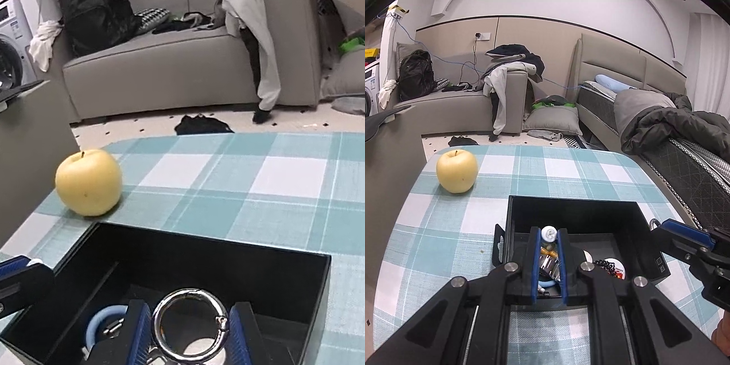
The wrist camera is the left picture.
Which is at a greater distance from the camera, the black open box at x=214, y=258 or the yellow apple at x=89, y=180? The yellow apple is deeper.
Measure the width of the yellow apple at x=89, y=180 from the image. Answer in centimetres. Close to 7.6 cm.
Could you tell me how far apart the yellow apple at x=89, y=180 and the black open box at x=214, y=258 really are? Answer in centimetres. 19.1 cm
